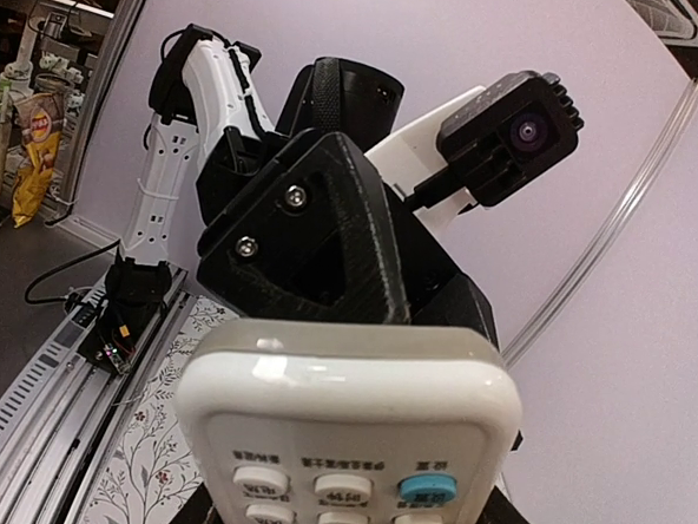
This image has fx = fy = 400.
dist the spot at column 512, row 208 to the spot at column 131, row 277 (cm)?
67 cm
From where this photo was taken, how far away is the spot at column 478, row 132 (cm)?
13 cm
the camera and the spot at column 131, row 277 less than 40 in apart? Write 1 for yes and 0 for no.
1
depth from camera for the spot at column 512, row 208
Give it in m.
0.74 m
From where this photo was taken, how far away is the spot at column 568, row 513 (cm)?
54 cm
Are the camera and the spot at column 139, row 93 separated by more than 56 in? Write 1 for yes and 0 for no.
0
